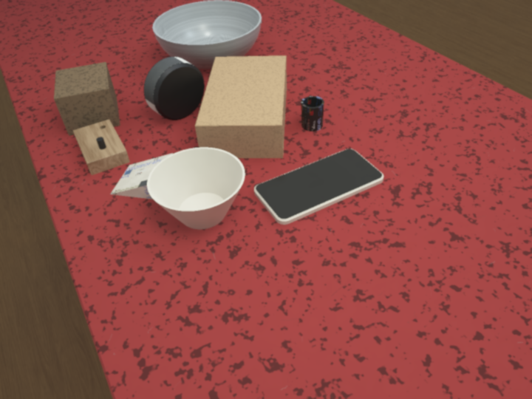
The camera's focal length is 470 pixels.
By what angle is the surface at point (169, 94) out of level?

about 90°

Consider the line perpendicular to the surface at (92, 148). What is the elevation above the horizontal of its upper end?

about 90°

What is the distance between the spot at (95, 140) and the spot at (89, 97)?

about 65 mm

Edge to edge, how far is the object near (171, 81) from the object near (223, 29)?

about 53 mm

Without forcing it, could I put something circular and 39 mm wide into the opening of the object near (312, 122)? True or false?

false

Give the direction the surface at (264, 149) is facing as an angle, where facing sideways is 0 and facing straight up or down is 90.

about 0°

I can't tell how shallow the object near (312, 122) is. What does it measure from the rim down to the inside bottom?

about 30 mm

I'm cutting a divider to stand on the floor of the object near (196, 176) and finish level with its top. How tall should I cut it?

about 49 mm

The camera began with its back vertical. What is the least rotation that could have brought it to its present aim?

about 43°

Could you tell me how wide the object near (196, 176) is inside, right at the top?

about 101 mm

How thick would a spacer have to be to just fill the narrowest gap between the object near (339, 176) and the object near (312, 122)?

about 63 mm

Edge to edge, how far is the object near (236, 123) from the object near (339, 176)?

about 34 mm

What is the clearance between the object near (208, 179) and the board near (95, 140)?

about 101 mm

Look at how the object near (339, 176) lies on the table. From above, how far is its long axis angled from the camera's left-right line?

about 29°

